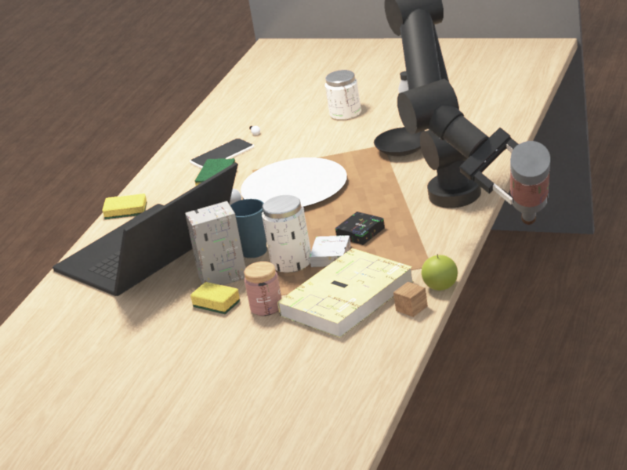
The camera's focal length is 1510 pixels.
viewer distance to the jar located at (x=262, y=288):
3.05 meters
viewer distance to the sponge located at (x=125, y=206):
3.56 meters
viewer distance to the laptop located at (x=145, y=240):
3.18 meters
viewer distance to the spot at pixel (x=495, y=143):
3.08 meters
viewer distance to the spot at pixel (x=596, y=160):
4.77 meters
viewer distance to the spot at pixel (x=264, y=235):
3.30 meters
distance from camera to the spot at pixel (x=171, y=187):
3.67 meters
